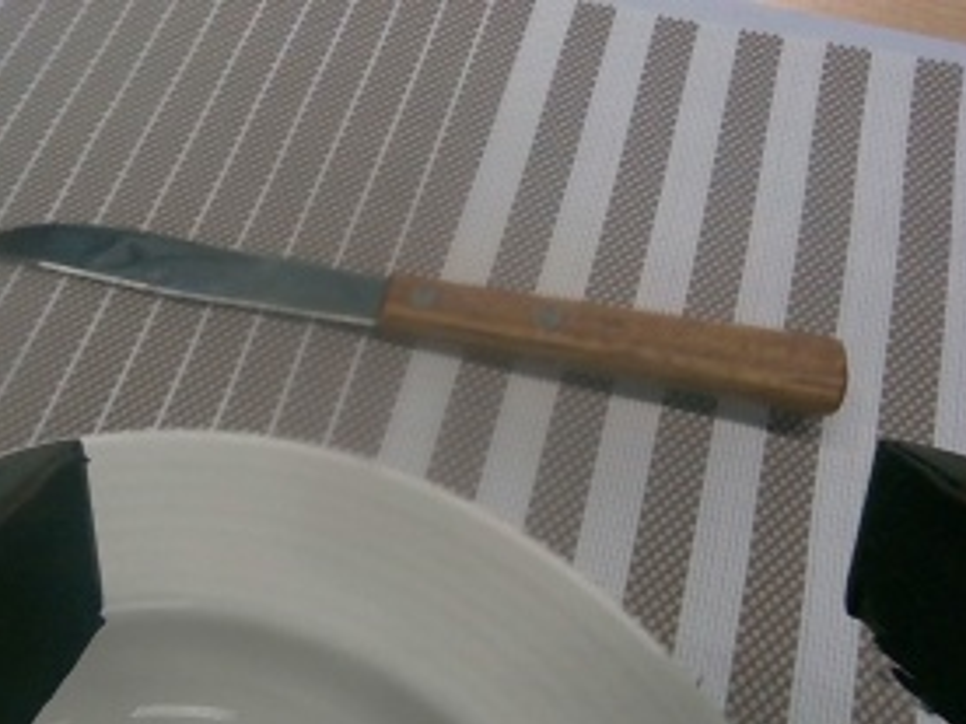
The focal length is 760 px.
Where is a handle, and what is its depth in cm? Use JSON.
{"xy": [782, 368], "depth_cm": 15.3}
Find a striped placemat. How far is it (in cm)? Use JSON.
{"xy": [666, 162], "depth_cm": 19.2}
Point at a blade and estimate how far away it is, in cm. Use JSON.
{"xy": [127, 257], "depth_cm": 18.7}
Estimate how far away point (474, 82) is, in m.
0.20
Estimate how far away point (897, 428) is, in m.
0.16
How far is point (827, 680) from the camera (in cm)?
14.5
